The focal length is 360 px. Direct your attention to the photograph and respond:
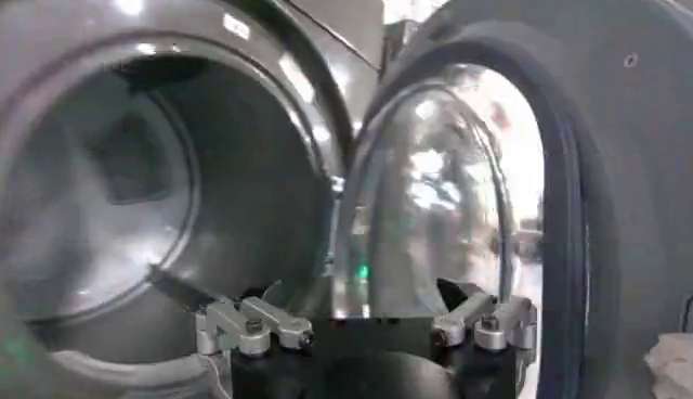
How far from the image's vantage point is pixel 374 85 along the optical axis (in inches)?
28.56

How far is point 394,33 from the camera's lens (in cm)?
74.6

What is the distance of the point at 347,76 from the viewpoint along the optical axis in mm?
643
